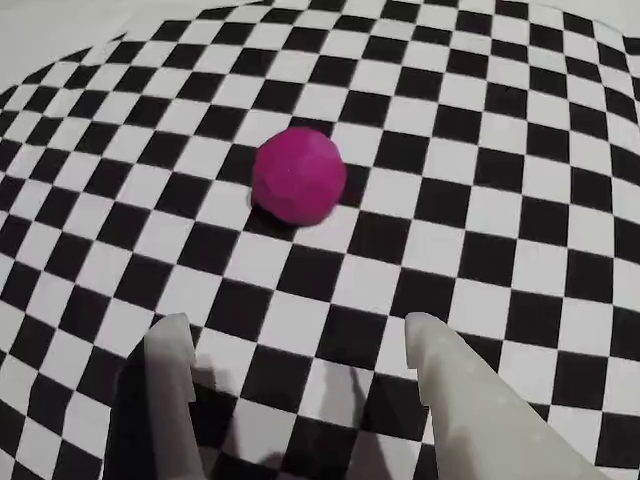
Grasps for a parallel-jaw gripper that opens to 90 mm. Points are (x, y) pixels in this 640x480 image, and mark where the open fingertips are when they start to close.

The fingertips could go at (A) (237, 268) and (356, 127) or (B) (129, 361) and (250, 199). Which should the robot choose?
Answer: A

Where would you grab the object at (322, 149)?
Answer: [[227, 206], [376, 178]]

